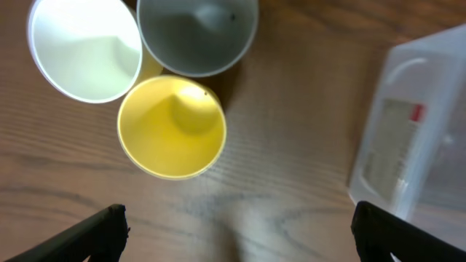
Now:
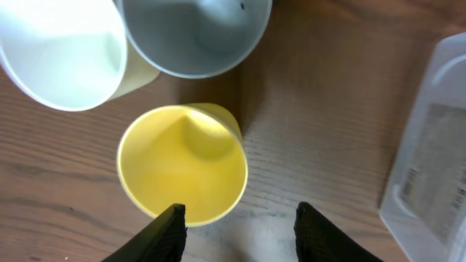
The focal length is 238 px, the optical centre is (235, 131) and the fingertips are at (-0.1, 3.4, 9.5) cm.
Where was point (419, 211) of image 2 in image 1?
[375, 185]
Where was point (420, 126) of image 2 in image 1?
[377, 117]
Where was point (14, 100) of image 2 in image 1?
[26, 97]
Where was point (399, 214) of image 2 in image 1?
[363, 191]
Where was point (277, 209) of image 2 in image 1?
[263, 191]
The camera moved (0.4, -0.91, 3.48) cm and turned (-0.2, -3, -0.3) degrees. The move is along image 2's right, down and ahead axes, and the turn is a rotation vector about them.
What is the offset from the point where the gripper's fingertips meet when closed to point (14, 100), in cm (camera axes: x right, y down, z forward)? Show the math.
In image 1: (26, 97)
Lens distortion: small
Corrected for the turn = (26, 97) rotated by (0.2, 3, 0.3) degrees = (47, 97)
Disparity in x = 47 − 14 = 33 px
Pixels from centre = 47 − 235 = -188 px
Depth = (focal length × move right − pixels from centre × move ahead) ÷ disparity = (238 × 0.4 − (-188) × 3.48) ÷ 33 = (95.2 − (-654.24)) ÷ 33 = 749.44 ÷ 33 = 22.7 cm
Right of the camera ≈ -21.4 cm
Down from the camera ≈ -3.0 cm
From the fingertips = (right, down, depth) − fingertips = (-21.4, -3.0, 22.7) − (-0.1, 3.4, 9.5) = (-21.3, -6.4, 13.2) cm
Between the fingers? no
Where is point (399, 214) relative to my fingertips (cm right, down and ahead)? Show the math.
In image 1: (363, 191)
Lens distortion: small
Corrected for the turn = (363, 191) rotated by (0.2, 3, 0.3) degrees = (379, 193)
Disparity in y = 193 − 214 = -21 px
Pixels from centre = 193 − 131 = 62 px
Depth = (focal length × move down − pixels from centre × move ahead) ÷ disparity = (238 × (-0.91) − 62 × 3.48) ÷ (-21) = (-216.58 − 215.76) ÷ (-21) = -432.34 ÷ (-21) = 20.6 cm
Right of the camera ≈ 14.5 cm
Down from the camera ≈ 7.3 cm
From the fingertips = (right, down, depth) − fingertips = (14.5, 7.3, 20.6) − (-0.1, 3.4, 9.5) = (14.6, 3.9, 11.1) cm
Between the fingers? no
